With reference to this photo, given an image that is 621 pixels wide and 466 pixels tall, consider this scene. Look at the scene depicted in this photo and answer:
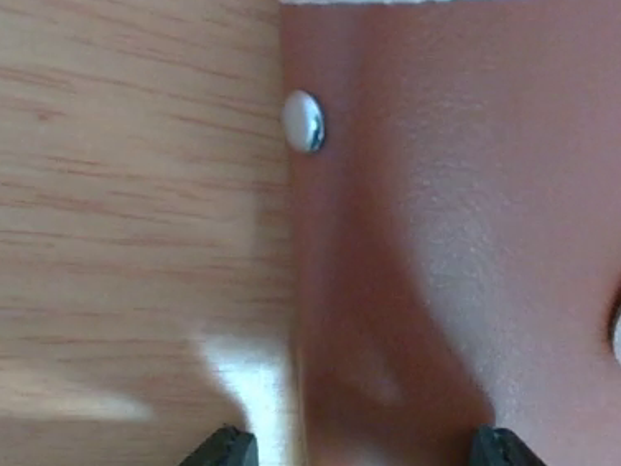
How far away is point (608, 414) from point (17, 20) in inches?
3.88

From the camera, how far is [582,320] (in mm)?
90

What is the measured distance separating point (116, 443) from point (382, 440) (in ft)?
0.121

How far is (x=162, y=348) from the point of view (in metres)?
0.087

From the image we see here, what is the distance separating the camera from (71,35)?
0.069 metres

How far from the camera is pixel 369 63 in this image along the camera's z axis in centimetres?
6.7

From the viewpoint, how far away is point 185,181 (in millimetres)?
79

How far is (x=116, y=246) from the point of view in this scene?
79mm

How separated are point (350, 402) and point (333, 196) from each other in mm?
30

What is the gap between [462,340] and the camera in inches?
3.34

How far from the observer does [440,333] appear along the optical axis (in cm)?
8.3

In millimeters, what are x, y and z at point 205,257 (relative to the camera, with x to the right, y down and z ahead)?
(-13, 3, 83)

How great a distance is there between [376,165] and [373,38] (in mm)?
14

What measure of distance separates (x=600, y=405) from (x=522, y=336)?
2.4 cm

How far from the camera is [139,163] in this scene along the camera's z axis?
0.076 m

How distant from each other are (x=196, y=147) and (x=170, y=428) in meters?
0.041

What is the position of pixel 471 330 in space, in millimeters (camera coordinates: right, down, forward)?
(22, 13, 85)

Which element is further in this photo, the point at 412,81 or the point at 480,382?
the point at 480,382

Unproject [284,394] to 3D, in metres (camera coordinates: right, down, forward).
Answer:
(-0.004, 0.024, 0.096)
